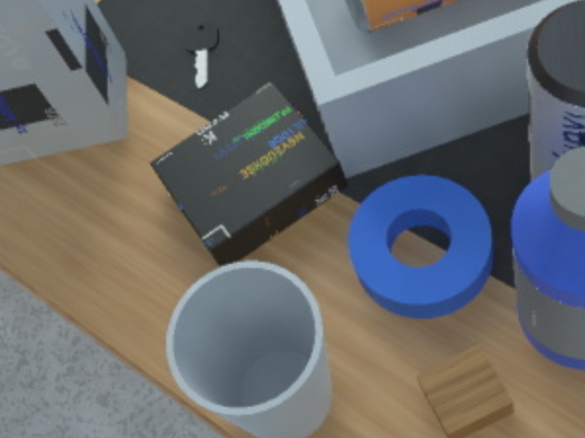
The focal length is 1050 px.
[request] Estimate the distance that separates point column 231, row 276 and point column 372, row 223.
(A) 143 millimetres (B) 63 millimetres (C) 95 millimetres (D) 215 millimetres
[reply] C
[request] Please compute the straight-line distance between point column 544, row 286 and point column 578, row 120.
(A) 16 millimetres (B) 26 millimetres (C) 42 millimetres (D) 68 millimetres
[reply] D
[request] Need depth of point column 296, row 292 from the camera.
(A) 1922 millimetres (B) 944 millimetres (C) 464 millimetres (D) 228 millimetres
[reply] C
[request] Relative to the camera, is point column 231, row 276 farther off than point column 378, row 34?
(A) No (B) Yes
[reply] A
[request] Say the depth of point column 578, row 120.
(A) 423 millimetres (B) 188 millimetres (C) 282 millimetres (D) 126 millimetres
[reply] A
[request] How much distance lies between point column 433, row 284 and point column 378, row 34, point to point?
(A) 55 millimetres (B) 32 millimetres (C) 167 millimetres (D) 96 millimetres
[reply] C
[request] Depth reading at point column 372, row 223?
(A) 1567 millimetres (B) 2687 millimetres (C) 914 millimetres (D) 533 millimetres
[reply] D
